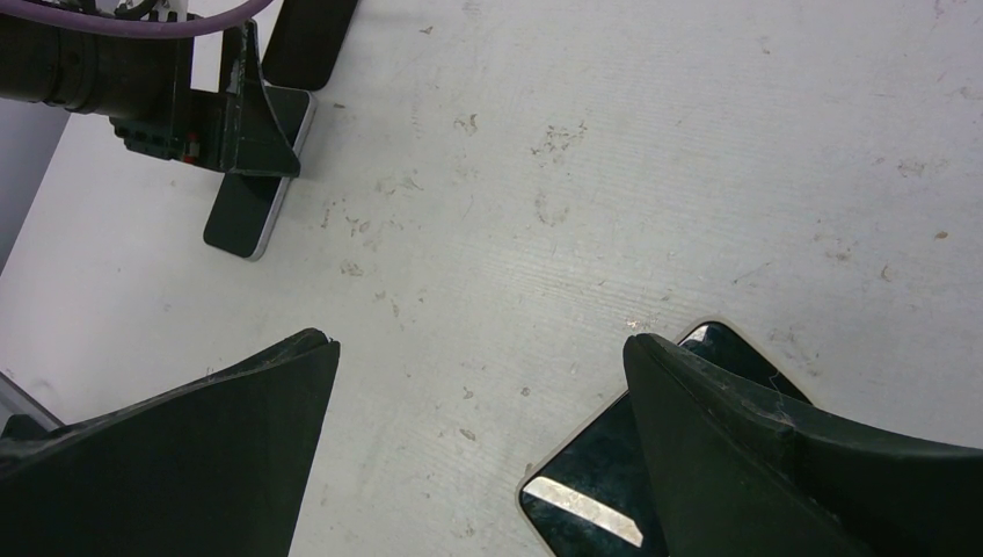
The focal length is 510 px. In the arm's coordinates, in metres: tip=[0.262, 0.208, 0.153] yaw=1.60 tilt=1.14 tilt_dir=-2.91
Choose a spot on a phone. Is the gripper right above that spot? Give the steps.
Phone: at (584, 492)
Spot straight below the gripper: (589, 366)
Offset right in the image ≈ -0.005 m
Offset up in the image ≈ -0.067 m
Image right, in the arm's axes = (cos(yaw), sin(yaw)) = (cos(1.60), sin(1.60)) = (-0.029, 1.000)
Image up, in the arm's axes = (-sin(yaw), cos(yaw)) = (-1.000, -0.029)
Move = offset right × image right + offset up × image up = -0.005 × (-0.029, 1.000) + (-0.067) × (-1.000, -0.029) = (0.067, -0.003) m
Goal = tip + move = (0.262, 0.208) + (0.067, -0.003) = (0.329, 0.205) m
Distance to move = √(0.067² + (-0.003)²) = 0.067 m
Lined up (within 0.02 m)? 0.067 ≥ 0.02, so no
